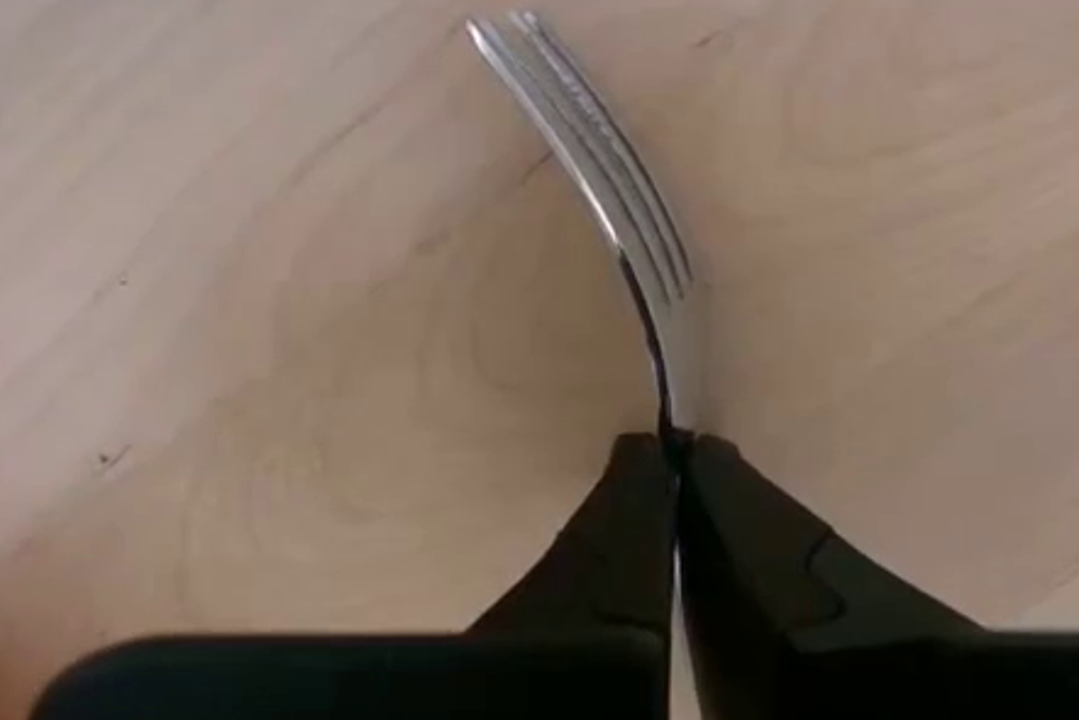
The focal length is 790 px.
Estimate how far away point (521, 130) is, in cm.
7.4
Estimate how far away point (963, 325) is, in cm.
8.3
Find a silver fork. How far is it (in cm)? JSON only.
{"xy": [535, 64], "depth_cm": 7.2}
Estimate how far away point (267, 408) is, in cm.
8.1
